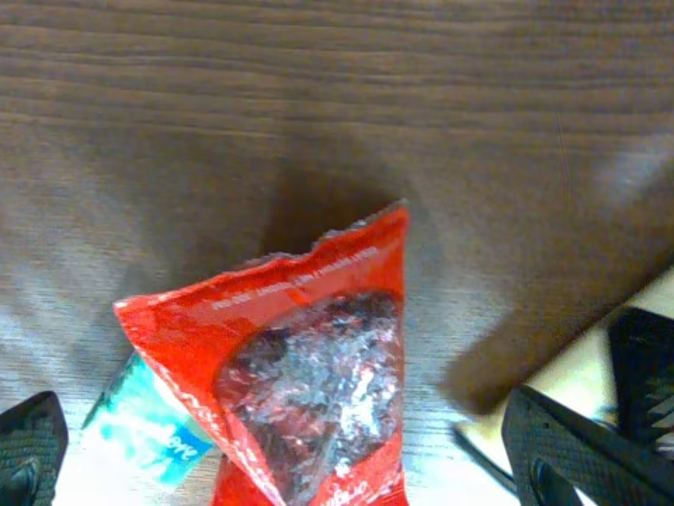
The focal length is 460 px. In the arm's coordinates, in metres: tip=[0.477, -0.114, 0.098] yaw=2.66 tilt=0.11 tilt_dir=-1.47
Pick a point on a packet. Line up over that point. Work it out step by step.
Packet: pixel (143, 433)
Spot straight below the gripper: (297, 282)
Gap right in the image ~ -0.067 m
Gap up in the image ~ -0.081 m
Image right, in the arm's axes = (cos(yaw), sin(yaw)) = (cos(2.66), sin(2.66)) = (-0.886, 0.463)
Image up, in the arm's axes = (-sin(yaw), cos(yaw)) = (-0.463, -0.886)
Move = gap right * image right + gap up * image up = -0.067 * (-0.886, 0.463) + (-0.081) * (-0.463, -0.886) = (0.097, 0.041) m
Goal = tip + move = (0.477, -0.114) + (0.097, 0.041) = (0.574, -0.073) m
Distance to move = sqrt(0.097**2 + 0.041**2) = 0.105 m
Lined up before moving (within 0.02 m)? 0.105 >= 0.02, so no
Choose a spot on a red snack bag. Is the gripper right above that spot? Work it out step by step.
Red snack bag: pixel (268, 343)
Spot straight below the gripper: (297, 282)
Gap right in the image ~ -0.008 m
Gap up in the image ~ -0.019 m
Image right, in the arm's axes = (cos(yaw), sin(yaw)) = (cos(2.66), sin(2.66)) = (-0.886, 0.463)
Image up, in the arm's axes = (-sin(yaw), cos(yaw)) = (-0.463, -0.886)
Move = gap right * image right + gap up * image up = -0.008 * (-0.886, 0.463) + (-0.019) * (-0.463, -0.886) = (0.016, 0.013) m
Goal = tip + move = (0.477, -0.114) + (0.016, 0.013) = (0.493, -0.101) m
Distance to move = sqrt(0.016**2 + 0.013**2) = 0.021 m
Lined up (within 0.02 m)? 0.021 >= 0.02, so no
